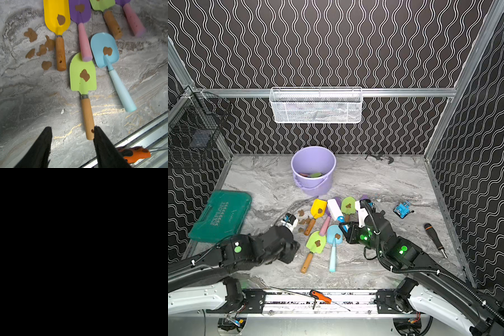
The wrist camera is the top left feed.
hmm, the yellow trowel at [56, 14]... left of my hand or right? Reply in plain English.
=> To grasp the yellow trowel at [56, 14], the jaws have to slide left.
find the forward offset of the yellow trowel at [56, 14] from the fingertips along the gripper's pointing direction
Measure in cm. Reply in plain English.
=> Measured along the approach axis, the fingertips are short of the yellow trowel at [56, 14] by 24.0 cm.
